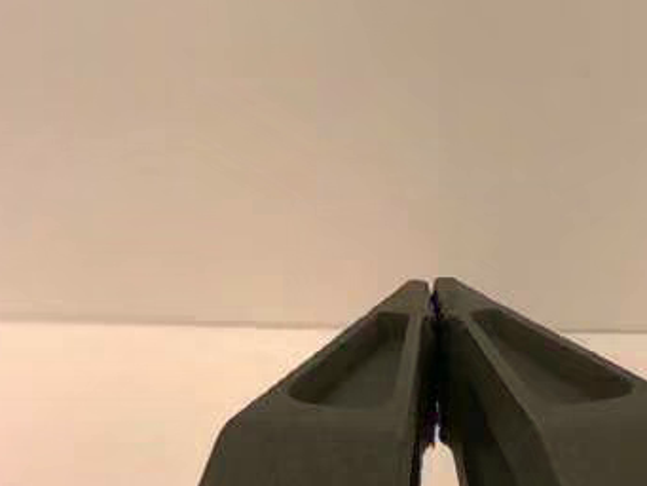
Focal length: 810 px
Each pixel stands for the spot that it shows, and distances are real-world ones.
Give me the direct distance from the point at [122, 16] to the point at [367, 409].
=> 17.8in or so.
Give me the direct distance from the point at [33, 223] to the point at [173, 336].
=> 5.3in or so.
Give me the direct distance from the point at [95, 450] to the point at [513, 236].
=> 12.2in or so.
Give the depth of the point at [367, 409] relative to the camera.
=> Roughly 3.6in.
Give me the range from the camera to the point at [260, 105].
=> 20.1in, roughly.
